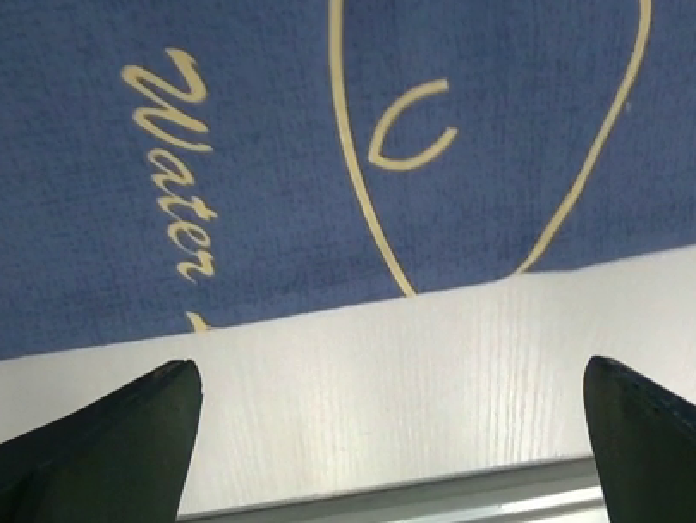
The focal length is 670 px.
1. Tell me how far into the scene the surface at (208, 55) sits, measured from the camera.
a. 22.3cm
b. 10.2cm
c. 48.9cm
a
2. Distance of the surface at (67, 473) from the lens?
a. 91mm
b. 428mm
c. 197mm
a
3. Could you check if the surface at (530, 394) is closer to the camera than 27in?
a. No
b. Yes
b
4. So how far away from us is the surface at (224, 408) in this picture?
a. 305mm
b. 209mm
a
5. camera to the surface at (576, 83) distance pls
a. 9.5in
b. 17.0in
a
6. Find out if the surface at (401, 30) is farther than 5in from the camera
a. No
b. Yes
b
